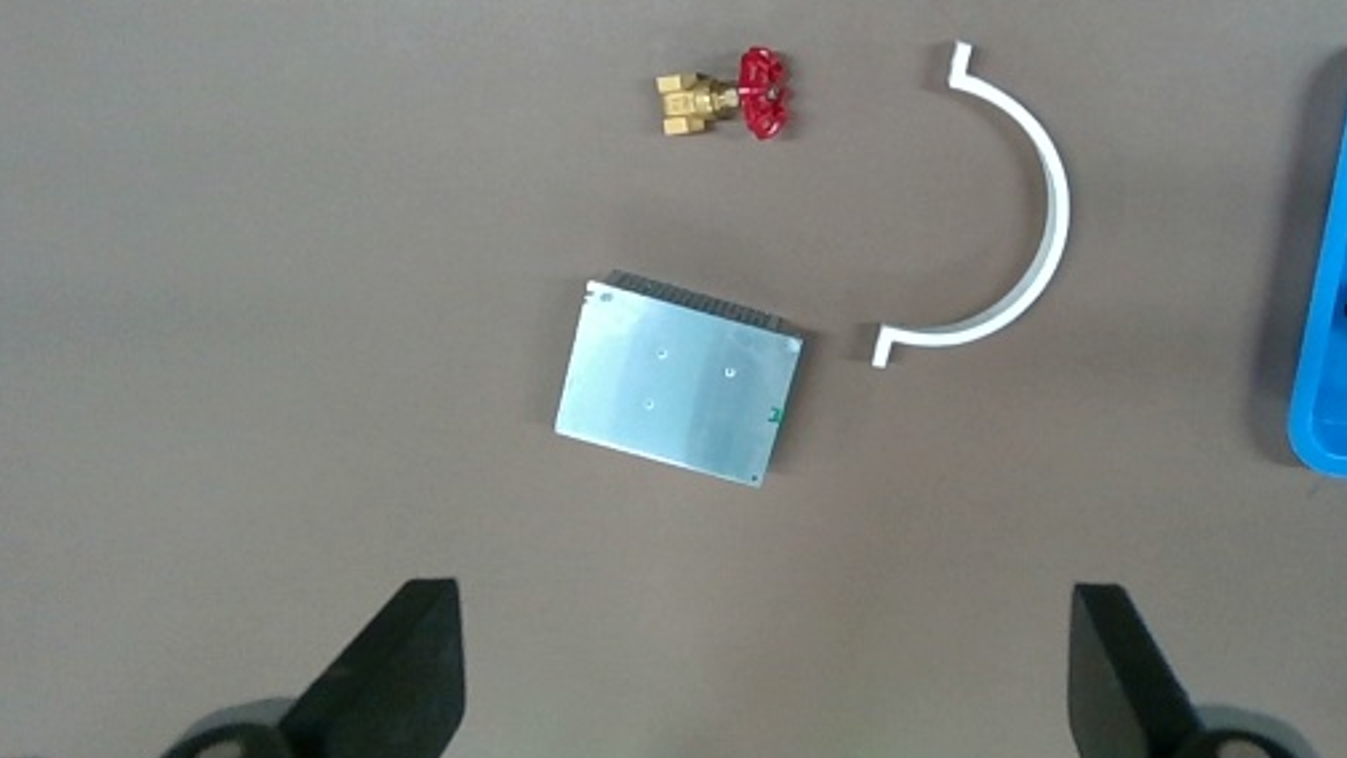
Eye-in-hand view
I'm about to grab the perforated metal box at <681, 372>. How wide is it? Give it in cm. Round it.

13

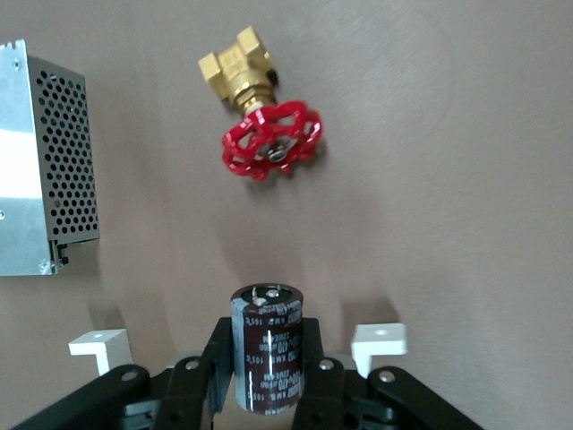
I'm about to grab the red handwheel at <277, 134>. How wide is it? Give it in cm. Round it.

5

